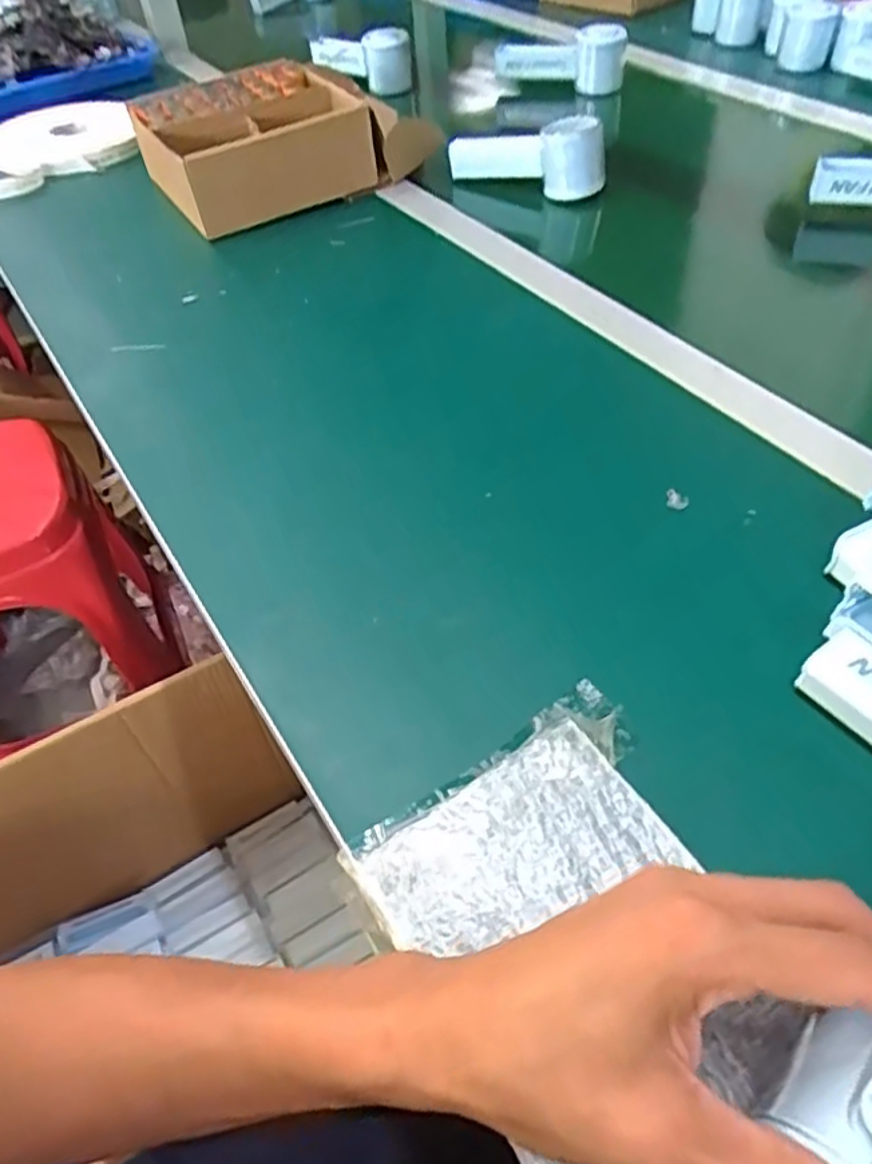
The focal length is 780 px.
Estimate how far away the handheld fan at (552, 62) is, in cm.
91.7
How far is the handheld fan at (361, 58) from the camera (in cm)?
96.9
